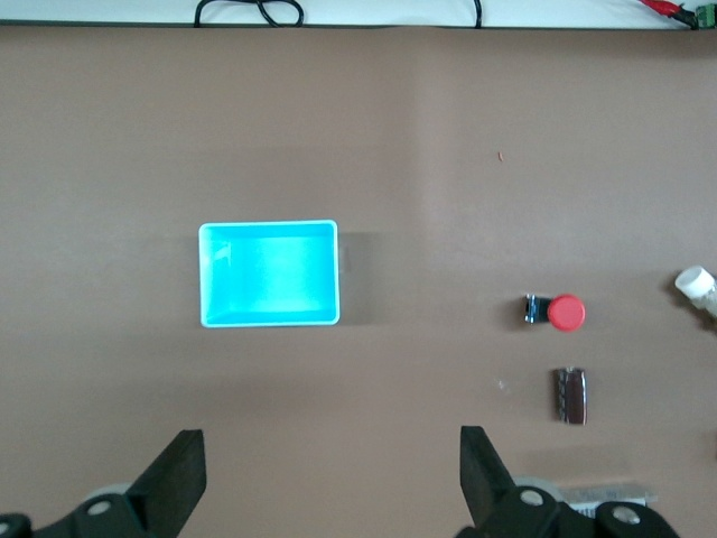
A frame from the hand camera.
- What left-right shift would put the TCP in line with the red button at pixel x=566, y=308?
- 8.7 inches to the right, more or less.
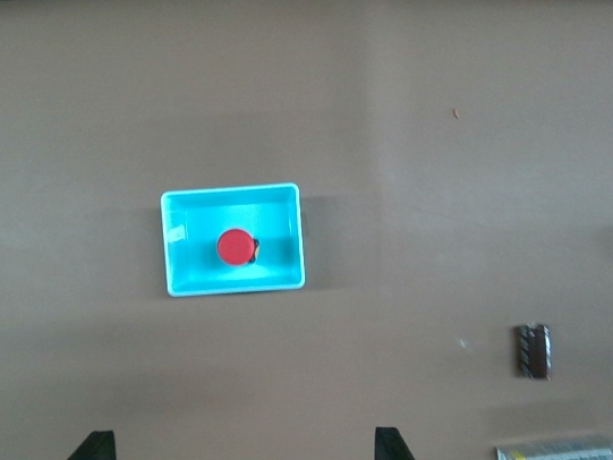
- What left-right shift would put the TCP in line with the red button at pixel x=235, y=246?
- 1.2 inches to the left, more or less.
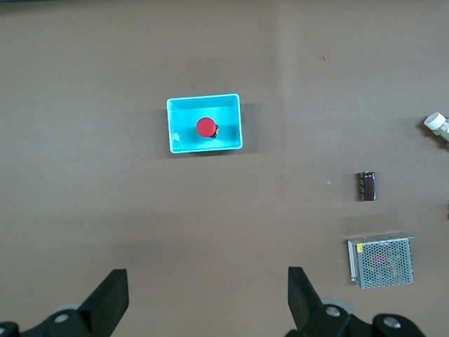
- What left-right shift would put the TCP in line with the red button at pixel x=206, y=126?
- 1.1 inches to the left, more or less.
